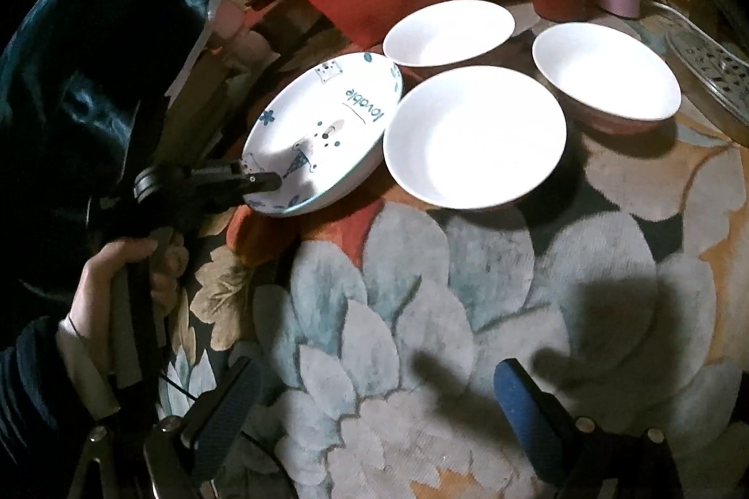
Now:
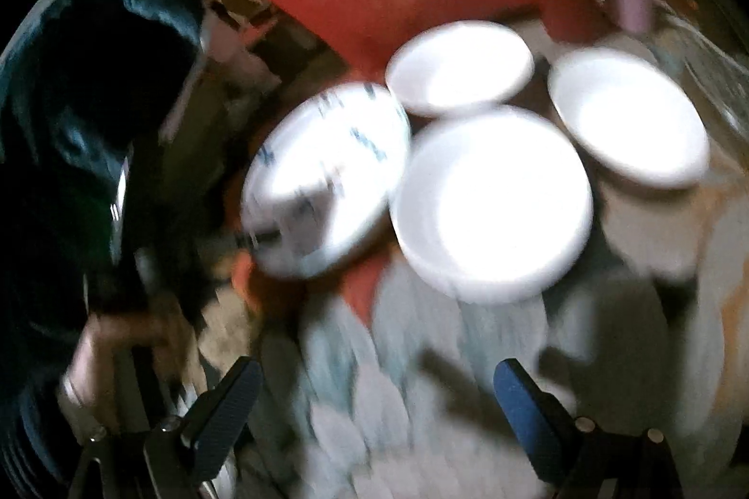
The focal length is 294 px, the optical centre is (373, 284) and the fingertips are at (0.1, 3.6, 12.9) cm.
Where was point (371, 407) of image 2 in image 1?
[360, 350]
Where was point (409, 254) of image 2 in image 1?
[399, 180]
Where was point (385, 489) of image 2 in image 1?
[375, 439]
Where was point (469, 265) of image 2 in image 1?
[456, 196]
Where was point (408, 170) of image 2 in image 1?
[398, 113]
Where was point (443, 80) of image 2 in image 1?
[436, 45]
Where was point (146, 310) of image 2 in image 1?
[143, 235]
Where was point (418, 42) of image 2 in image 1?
[414, 16]
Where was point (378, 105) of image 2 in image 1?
[375, 67]
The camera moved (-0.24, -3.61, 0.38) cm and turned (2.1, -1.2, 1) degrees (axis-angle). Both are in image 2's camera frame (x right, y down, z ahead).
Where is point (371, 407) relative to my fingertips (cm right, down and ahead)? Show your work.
Match in image 1: (360, 350)
Lens distortion: too large to triangulate
Estimated depth ≈ 20.2 cm
Right of the camera ≈ -0.2 cm
Down from the camera ≈ 9.0 cm
Offset = (right, down, depth) − fingertips = (-0.2, 9.0, 20.2) − (0.1, 3.6, 12.9) = (-0.3, 5.4, 7.3) cm
Between the fingers? no
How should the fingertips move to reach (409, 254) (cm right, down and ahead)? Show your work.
Match in image 1: (399, 180)
Lens distortion: small
With the camera's turn undone = (399, 180) rotated by (-2.1, 1.2, -1) degrees = (403, 191)
Shift in y = 191 − 254 = -63 px
Pixels from centre = 191 − 284 = -93 px
Depth = (focal length × move down − pixels from centre × move ahead) / shift = (294 × (-3.61) − (-93) × 0.38) / (-63) = (-1061.34 − (-35.34)) / (-63) = -1026 / (-63) = 16.3 cm
Right of the camera = (x − centre x) × depth / focal length = (409 − 373) × 16.3 / 294 = 2.0 cm
Down from the camera = (y − centre y) × depth / focal length = (254 − 284) × 16.3 / 294 = -1.7 cm
Offset = (right, down, depth) − fingertips = (2.0, -1.7, 16.3) − (0.1, 3.6, 12.9) = (1.9, -5.3, 3.4) cm
Between the fingers? no
